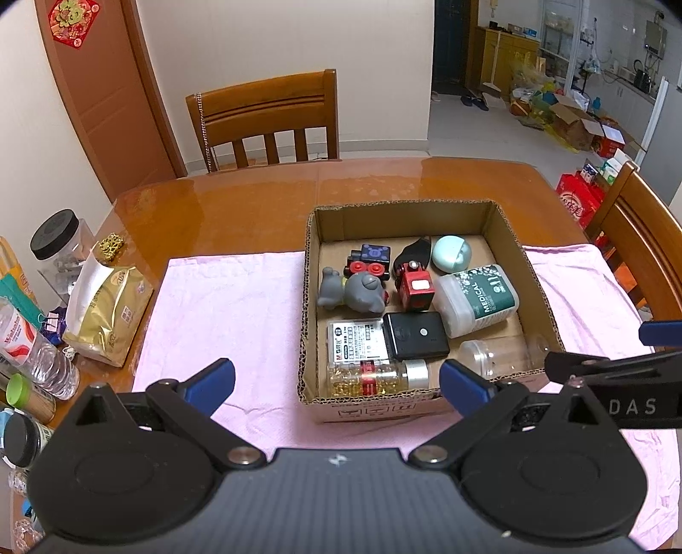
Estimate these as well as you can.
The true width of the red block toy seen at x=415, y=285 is 3.7 cm.
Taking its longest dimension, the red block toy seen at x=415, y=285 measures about 5.3 cm.
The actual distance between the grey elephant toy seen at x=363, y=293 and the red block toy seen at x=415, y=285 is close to 5.4 cm.
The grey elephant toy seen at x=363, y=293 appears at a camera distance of 32.1 cm.
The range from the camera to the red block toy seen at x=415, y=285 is 31.6 cm.
